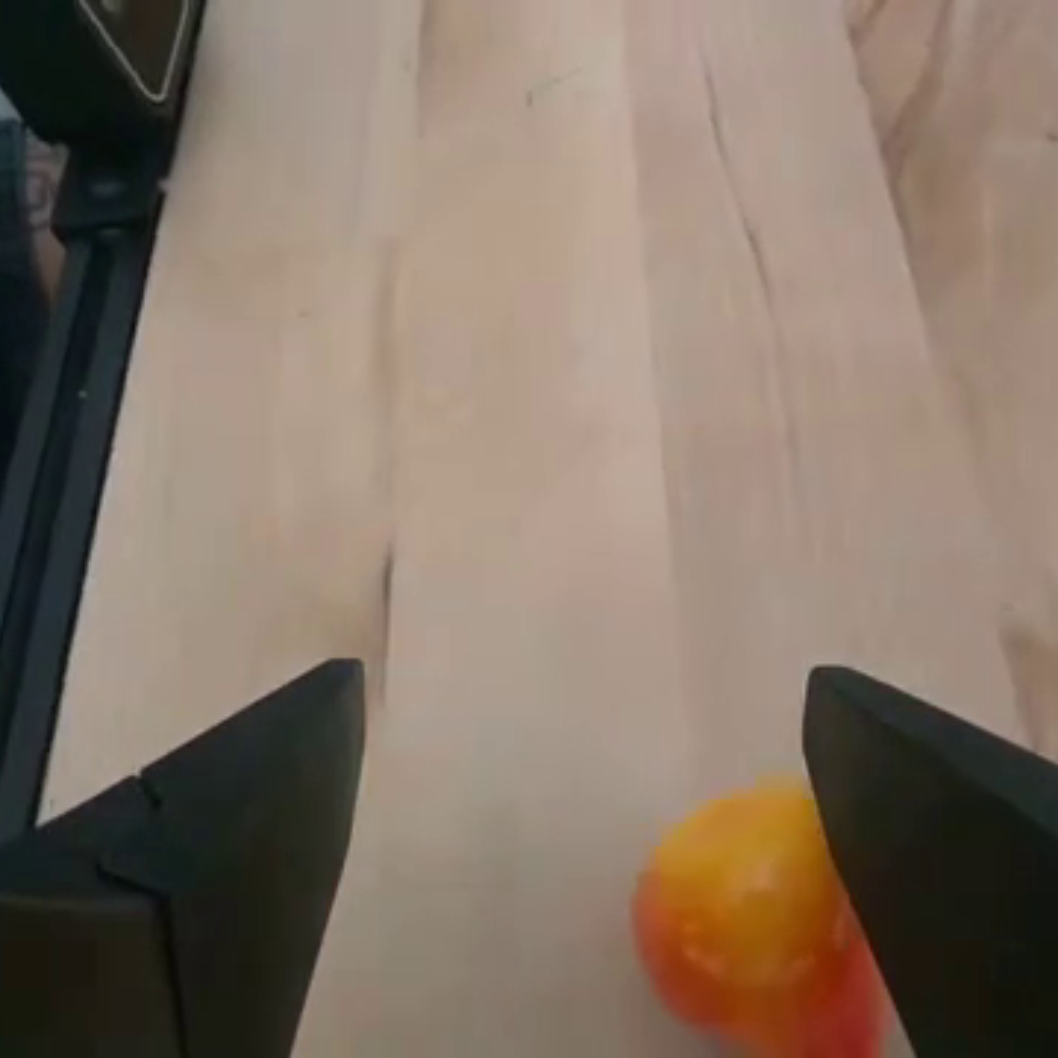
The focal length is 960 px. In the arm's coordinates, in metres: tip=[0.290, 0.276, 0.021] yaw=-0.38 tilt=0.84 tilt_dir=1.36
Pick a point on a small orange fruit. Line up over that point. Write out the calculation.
Small orange fruit: at (747, 900)
Going straight down, the gripper lands at: (630, 766)
Gap right in the picture ≈ 0.014 m
Gap up in the picture ≈ -0.021 m
Picture right, in the arm's axes = (cos(yaw), sin(yaw)) = (cos(-0.38), sin(-0.38)) = (0.929, -0.371)
Picture up, in the arm's axes = (-sin(yaw), cos(yaw)) = (0.371, 0.929)
Move = gap right × picture right + gap up × picture up = 0.014 × (0.929, -0.371) + (-0.021) × (0.371, 0.929) = (0.005, -0.025) m
Goal = tip + move = (0.290, 0.276) + (0.005, -0.025) = (0.295, 0.251) m
Length of the move = √(0.005² + (-0.025)²) = 0.025 m
Lined up to begin with (within 0.02 m)? 0.025 ≥ 0.02, so no
